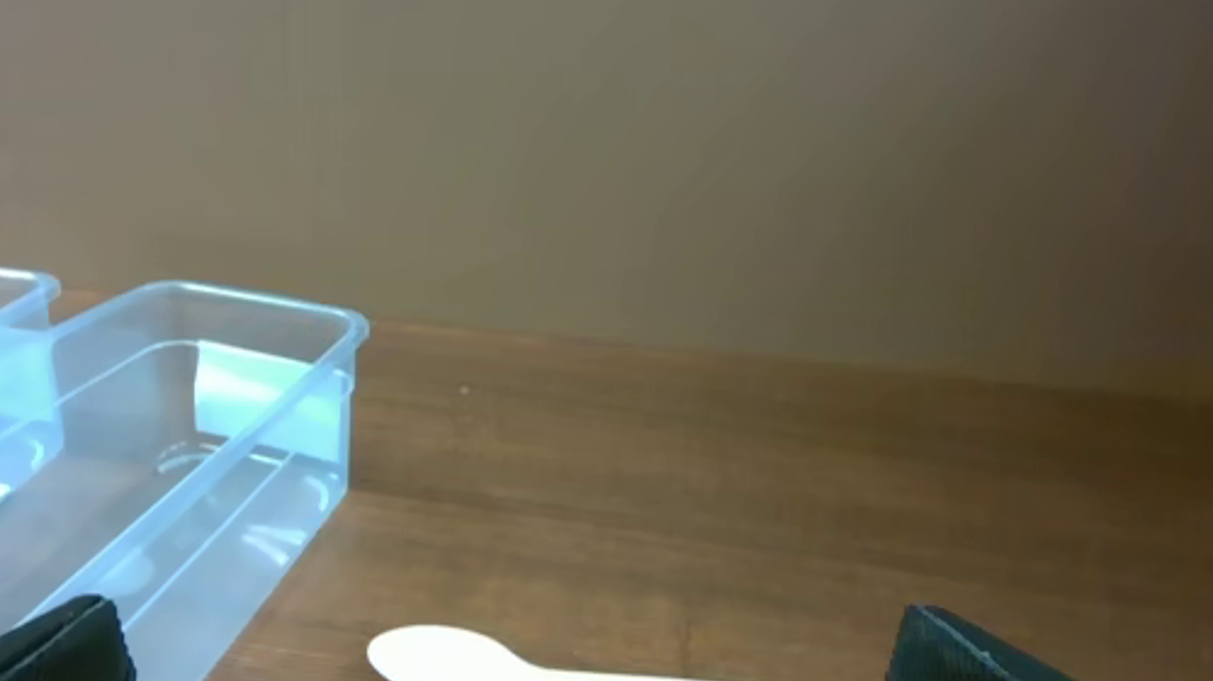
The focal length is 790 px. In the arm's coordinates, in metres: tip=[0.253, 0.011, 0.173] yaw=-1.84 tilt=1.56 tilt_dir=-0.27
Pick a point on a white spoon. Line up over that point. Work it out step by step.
White spoon: pixel (448, 665)
Spot straight below the gripper: below the picture
Gap right in the picture ≈ -0.011 m
Gap up in the picture ≈ 0.157 m
Picture right, in the arm's axes = (cos(yaw), sin(yaw)) = (cos(-1.84), sin(-1.84)) = (-0.266, -0.964)
Picture up, in the arm's axes = (-sin(yaw), cos(yaw)) = (0.964, -0.266)
Move = gap right × picture right + gap up × picture up = -0.011 × (-0.266, -0.964) + 0.157 × (0.964, -0.266) = (0.154, -0.031) m
New position = tip + move = (0.253, 0.011) + (0.154, -0.031) = (0.407, -0.020) m
Length of the move = √(0.154² + (-0.031)²) = 0.157 m
Already lined up (within 0.02 m)? 0.157 ≥ 0.02, so no
